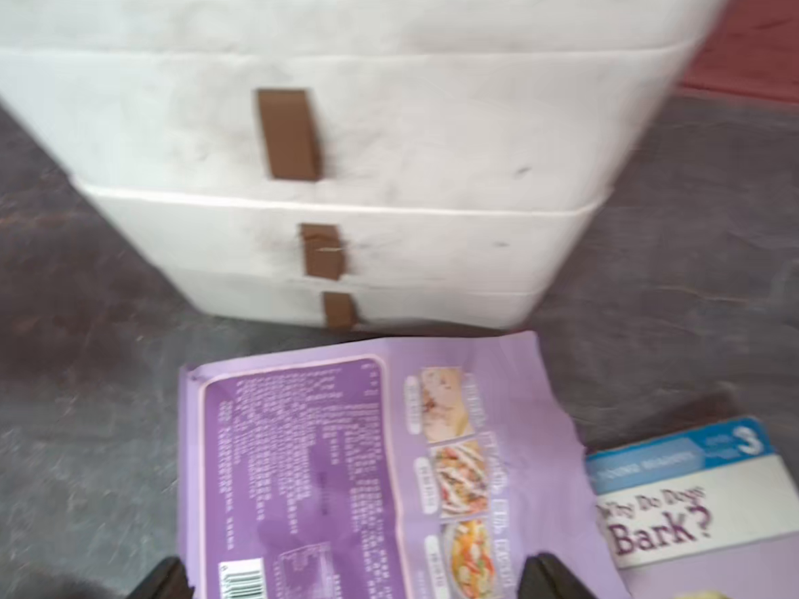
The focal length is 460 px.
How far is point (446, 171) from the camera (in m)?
0.188
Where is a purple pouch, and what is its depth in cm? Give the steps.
Pixel: (383, 468)
Endpoints: (179, 533), (585, 472)
Apparent size = sqrt((585 - 179)**2 + (533 - 472)**2) = 411 px
Real size ~ 23.7 cm
Depth = focal length * real size / apparent size = 460 * 23.7 / 411 = 26.5 cm
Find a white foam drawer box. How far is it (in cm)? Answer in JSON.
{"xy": [487, 53], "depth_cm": 14.0}
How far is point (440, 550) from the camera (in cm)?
25.1
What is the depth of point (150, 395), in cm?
35.5
